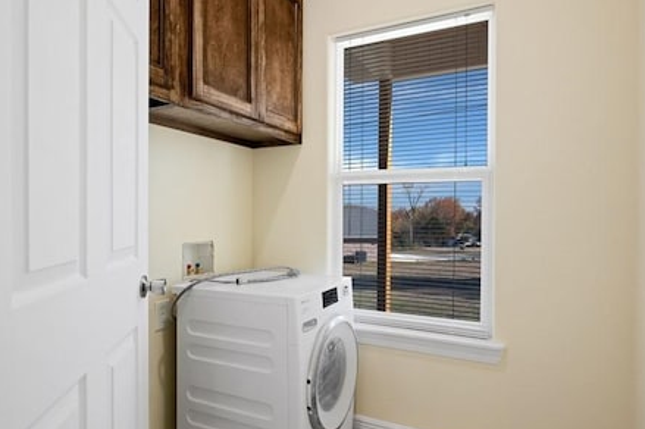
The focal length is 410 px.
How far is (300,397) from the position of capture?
1.55m

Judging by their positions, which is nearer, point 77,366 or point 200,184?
point 77,366

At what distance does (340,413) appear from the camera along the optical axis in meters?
1.86

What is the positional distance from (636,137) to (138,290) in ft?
6.30

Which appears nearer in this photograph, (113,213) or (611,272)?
(113,213)

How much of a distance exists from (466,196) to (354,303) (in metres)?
0.83

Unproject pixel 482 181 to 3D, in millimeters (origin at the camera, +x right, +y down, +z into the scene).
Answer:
(777, -161, 2067)

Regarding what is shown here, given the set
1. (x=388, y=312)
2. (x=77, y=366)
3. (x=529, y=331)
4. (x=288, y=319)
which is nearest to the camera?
(x=77, y=366)

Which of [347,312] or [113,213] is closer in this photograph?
[113,213]

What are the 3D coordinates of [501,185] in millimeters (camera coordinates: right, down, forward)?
(823, -132, 1958)

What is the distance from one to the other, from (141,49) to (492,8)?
1.64 meters

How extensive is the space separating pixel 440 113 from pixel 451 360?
1.23 meters

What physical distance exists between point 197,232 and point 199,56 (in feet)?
2.88

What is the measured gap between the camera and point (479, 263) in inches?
81.9

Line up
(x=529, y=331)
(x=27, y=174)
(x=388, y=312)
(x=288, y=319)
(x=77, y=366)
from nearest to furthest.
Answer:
(x=27, y=174) → (x=77, y=366) → (x=288, y=319) → (x=529, y=331) → (x=388, y=312)

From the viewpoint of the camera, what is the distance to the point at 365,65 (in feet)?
7.57

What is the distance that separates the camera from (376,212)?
2303 millimetres

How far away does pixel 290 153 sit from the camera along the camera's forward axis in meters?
2.39

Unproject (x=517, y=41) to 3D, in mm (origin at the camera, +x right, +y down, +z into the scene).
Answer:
(874, -777, 1913)

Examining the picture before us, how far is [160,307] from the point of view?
184cm

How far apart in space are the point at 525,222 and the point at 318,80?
1.28 m

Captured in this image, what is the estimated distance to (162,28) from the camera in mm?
1410

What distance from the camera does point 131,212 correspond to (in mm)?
1049
